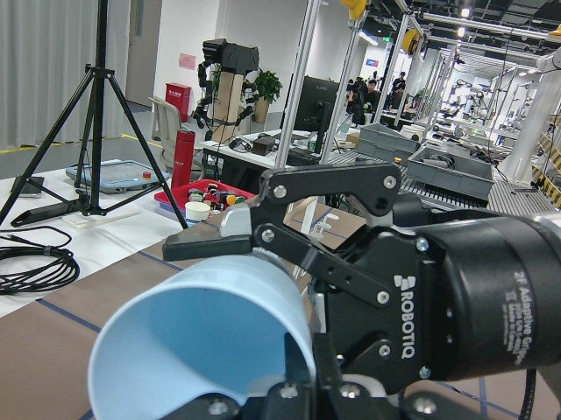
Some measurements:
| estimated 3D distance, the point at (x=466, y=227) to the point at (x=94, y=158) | 1046 mm |
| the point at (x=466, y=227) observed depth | 195 mm |
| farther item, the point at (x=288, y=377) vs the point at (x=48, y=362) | the point at (x=48, y=362) |
